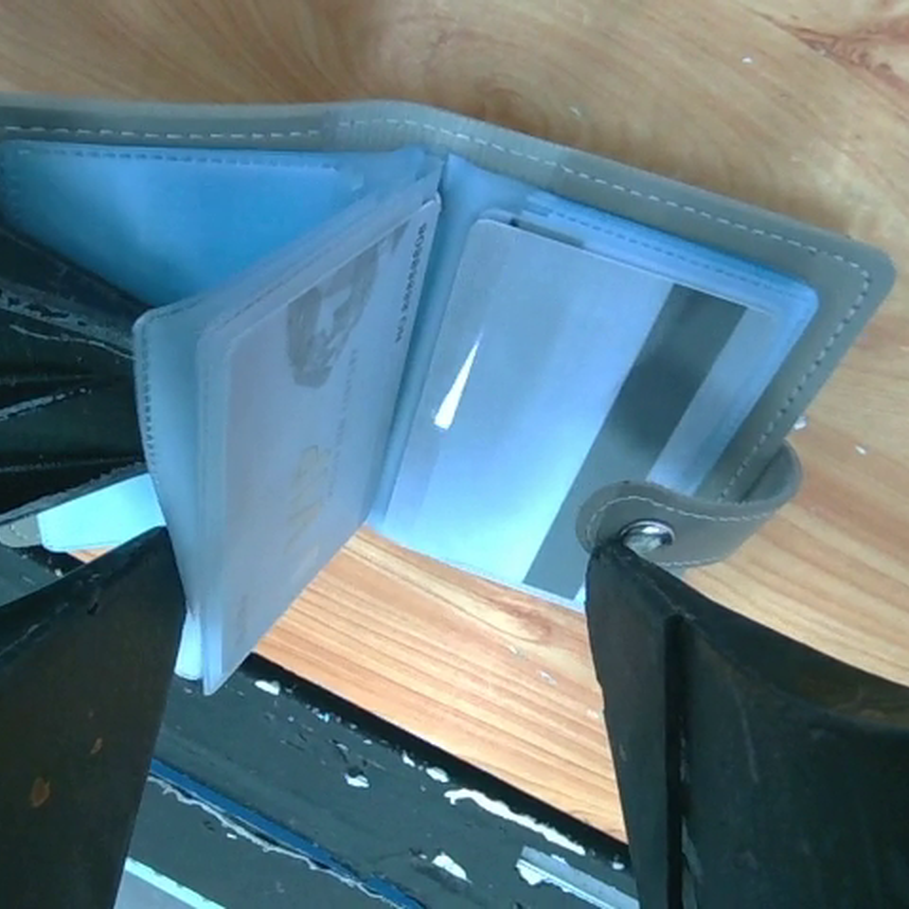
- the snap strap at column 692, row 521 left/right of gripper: right
